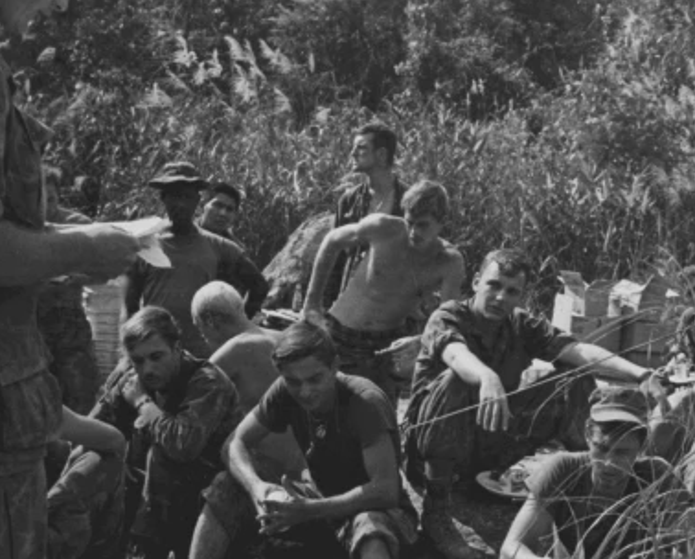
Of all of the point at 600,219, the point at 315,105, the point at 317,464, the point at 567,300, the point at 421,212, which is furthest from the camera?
the point at 315,105

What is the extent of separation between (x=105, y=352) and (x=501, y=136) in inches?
219

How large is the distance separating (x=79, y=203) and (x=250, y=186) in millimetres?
1503

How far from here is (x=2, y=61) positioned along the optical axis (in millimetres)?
3082

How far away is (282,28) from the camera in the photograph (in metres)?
18.7

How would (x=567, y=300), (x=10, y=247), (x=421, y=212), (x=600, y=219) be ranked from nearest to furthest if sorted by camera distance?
(x=10, y=247)
(x=421, y=212)
(x=567, y=300)
(x=600, y=219)

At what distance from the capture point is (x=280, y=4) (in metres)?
19.3

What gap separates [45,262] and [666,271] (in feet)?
23.9

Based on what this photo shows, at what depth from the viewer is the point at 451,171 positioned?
1274cm

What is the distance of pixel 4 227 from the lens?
9.75ft

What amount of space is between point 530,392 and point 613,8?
1462cm

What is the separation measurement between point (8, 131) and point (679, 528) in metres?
1.77

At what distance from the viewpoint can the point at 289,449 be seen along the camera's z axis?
262 inches

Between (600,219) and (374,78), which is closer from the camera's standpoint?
(600,219)

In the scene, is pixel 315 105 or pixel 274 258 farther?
pixel 315 105

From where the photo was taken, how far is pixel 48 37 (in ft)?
52.3

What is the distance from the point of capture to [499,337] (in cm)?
702

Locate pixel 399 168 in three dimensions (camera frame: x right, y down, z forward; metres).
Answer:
(0.40, -0.84, 12.74)

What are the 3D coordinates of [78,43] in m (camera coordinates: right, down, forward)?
(-2.48, -2.17, 15.54)

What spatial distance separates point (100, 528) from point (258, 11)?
13742 millimetres

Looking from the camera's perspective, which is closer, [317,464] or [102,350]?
[317,464]

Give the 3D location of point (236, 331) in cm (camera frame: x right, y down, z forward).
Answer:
(-48, 23, 724)

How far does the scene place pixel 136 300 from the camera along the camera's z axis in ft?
26.0
